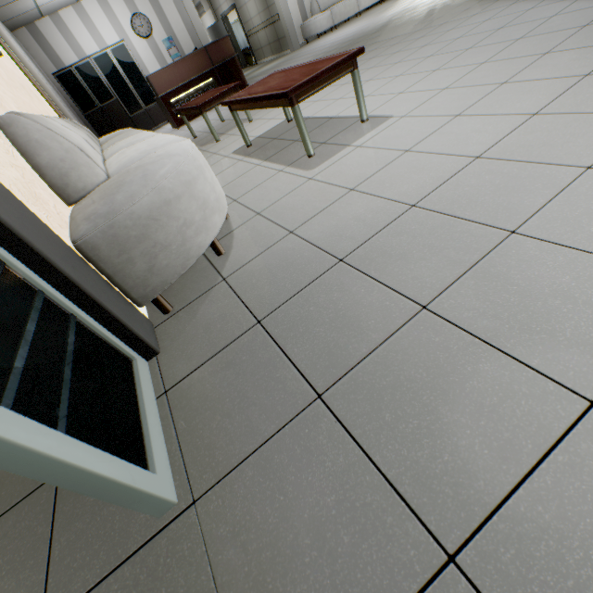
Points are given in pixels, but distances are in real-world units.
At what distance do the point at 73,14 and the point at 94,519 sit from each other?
1240 cm

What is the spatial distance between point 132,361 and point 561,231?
6.09ft

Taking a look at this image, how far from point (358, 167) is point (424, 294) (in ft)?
4.45

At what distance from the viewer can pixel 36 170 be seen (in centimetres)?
159

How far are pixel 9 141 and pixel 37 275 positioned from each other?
1.03 meters

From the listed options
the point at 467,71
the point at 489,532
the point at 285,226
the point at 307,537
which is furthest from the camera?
the point at 467,71

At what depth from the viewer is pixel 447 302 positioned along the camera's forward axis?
1.07m

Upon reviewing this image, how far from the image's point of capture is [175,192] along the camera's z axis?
1.55m

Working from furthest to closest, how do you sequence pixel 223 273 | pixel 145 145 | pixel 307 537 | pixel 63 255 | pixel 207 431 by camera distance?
1. pixel 145 145
2. pixel 223 273
3. pixel 63 255
4. pixel 207 431
5. pixel 307 537

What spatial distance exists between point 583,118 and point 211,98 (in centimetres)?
432

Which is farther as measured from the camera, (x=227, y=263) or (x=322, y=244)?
(x=227, y=263)

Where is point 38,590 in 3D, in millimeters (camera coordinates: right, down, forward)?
(-783, 893, 900)

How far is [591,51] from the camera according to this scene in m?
2.03

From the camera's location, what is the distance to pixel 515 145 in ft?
5.24

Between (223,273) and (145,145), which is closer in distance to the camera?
(223,273)

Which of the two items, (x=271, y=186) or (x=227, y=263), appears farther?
(x=271, y=186)

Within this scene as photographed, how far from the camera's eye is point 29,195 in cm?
141

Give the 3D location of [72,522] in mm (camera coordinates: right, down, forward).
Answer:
(-767, 774, 1017)

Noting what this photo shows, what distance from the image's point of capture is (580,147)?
139cm

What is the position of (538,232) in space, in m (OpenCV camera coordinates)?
(0.93, -0.25, 1.14)

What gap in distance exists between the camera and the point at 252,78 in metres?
9.99

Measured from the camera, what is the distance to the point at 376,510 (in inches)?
28.8

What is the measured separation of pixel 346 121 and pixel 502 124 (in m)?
1.56
